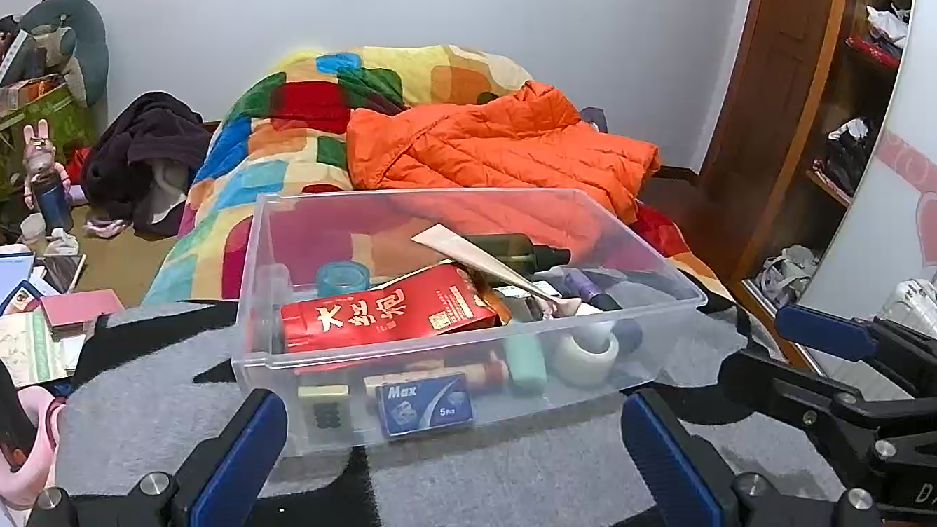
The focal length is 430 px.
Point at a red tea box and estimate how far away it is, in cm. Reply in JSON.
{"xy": [384, 316], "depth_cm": 26.0}
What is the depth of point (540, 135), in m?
0.716
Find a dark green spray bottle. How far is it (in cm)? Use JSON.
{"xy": [511, 249], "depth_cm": 33.2}
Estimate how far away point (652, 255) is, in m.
0.275
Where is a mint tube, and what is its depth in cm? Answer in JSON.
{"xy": [525, 368], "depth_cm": 20.8}
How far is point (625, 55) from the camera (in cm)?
177.5
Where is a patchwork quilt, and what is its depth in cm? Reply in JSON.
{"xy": [286, 151], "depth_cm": 67.8}
